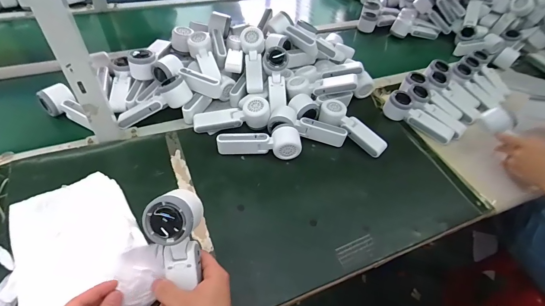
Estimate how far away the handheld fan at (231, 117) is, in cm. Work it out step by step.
Opposite edges: (193, 119), (270, 111)
Real size ≈ 16.7 cm
Size in the image = sqrt((270 - 193)^2 + (119 - 111)^2) = 77 px
Focal length ≈ 300 px
Depth = focal length * real size / size in the image = 300 * 16.7 / 77 = 65.1 cm
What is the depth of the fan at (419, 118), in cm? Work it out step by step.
Opposite edges: (386, 100), (454, 134)
Real size ≈ 18.1 cm
Size in the image = sqrt((454 - 386)^2 + (134 - 100)^2) = 76 px
Depth = focal length * real size / size in the image = 300 * 18.1 / 76 = 71.4 cm
